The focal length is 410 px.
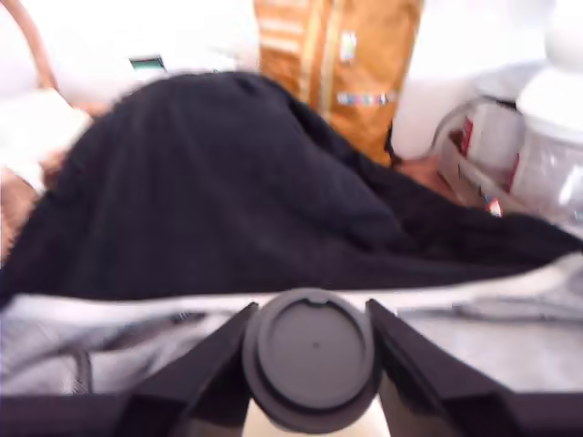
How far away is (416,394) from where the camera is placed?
3.38 inches

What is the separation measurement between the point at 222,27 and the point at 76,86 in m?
0.173

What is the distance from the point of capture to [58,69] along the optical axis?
1.442 feet

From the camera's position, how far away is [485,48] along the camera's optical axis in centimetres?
46.5

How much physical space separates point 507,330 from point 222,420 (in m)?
0.269

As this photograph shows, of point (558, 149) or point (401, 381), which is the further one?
point (558, 149)

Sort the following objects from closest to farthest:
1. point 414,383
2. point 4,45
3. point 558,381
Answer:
point 414,383 → point 558,381 → point 4,45

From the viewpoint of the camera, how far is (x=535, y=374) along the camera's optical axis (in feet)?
0.904

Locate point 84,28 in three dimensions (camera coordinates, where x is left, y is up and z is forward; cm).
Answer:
(21.5, 19.3, 42.4)

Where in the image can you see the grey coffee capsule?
(311, 360)

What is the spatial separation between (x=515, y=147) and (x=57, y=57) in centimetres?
46.0

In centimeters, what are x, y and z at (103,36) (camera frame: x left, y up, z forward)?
(19.9, 18.8, 43.1)

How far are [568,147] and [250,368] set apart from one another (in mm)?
339

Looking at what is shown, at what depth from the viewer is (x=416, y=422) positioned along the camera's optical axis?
87 millimetres

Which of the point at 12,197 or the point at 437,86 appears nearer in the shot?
the point at 12,197

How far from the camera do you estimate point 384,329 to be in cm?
10.7

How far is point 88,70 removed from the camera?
0.448 meters

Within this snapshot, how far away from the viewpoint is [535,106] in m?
0.339
